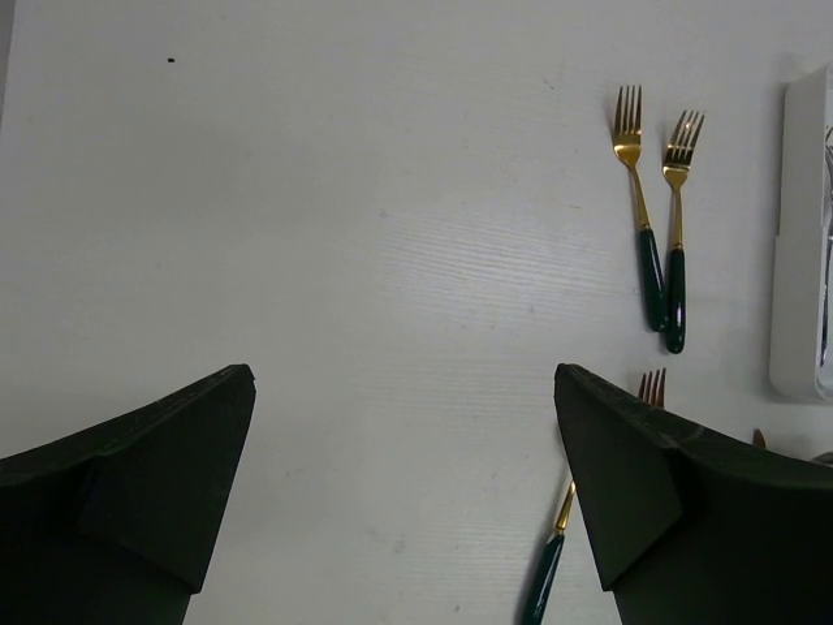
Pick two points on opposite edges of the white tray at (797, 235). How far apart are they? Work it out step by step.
Actual size ≈ 26.5 cm
Edge pixels: (800, 78), (800, 400)
Apparent size = 400 - 78 = 322 px
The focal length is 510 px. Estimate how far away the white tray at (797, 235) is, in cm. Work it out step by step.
Distance = focal length · actual size / apparent size = 510 · 26.5 / 322 = 42.0 cm
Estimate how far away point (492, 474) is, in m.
0.378
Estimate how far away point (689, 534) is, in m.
0.077
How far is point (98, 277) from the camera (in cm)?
32.9
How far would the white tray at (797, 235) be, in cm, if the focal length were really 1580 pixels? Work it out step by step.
Distance = focal length · actual size / apparent size = 1580 · 26.5 / 322 = 130.0 cm
